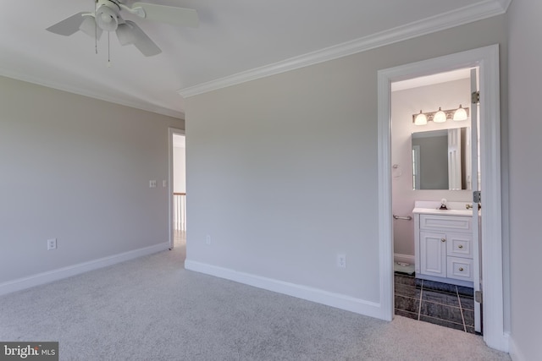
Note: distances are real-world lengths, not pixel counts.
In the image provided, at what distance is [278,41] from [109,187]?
9.85ft

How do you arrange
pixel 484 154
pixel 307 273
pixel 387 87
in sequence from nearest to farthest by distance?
pixel 484 154
pixel 387 87
pixel 307 273

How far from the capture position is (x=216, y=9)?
1756mm

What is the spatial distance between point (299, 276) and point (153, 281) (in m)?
1.68

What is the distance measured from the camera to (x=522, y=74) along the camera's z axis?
1.47 meters

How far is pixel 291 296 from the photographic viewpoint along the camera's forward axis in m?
2.58

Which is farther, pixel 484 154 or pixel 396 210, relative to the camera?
pixel 396 210

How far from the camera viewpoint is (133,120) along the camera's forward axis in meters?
3.89

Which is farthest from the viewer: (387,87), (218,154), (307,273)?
(218,154)

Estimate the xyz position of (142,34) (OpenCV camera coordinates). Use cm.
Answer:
(-86, -99, 173)

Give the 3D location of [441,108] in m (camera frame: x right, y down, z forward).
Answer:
(2.18, -0.92, 3.29)

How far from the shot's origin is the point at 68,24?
1593 mm

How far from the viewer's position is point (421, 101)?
134 inches

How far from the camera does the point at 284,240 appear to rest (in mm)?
2654

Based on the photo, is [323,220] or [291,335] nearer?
[291,335]

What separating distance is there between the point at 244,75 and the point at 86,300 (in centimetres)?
279

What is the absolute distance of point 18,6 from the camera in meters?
1.68

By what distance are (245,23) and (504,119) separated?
193 centimetres

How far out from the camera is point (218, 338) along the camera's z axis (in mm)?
1909

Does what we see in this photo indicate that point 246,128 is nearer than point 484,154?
No

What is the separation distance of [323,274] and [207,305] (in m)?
1.12

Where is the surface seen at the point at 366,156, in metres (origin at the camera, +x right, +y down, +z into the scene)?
(0.82, -0.20, 2.20)

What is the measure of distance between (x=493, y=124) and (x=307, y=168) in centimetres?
140
